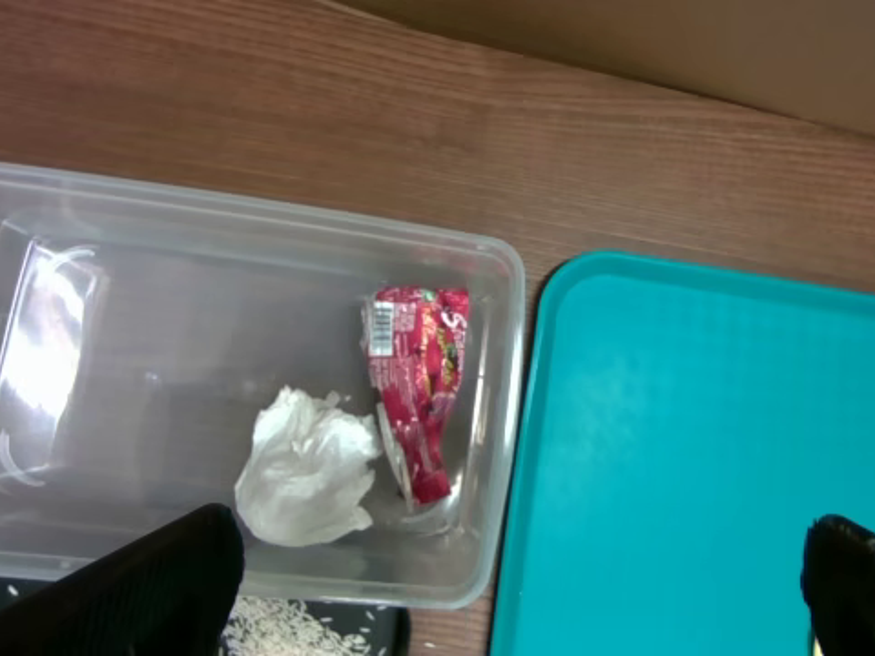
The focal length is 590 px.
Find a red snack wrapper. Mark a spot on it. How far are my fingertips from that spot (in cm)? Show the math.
Where the fingertips would meet: at (519, 538), depth ≈ 9.5 cm
Red snack wrapper: at (416, 317), depth ≈ 37.2 cm
Ahead = object depth - fingertip depth = 37.2 - 9.5 = 27.7 cm
Right of the fingertips ≈ -6.7 cm
Down from the fingertips ≈ -4.1 cm
Straight-line distance = √(ahead² + right² + down²) = √(27.7² + (-6.7)² + (-4.1)²) = 28.8 cm
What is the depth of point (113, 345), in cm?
37.5
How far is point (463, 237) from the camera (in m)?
0.306
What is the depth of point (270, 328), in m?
0.388
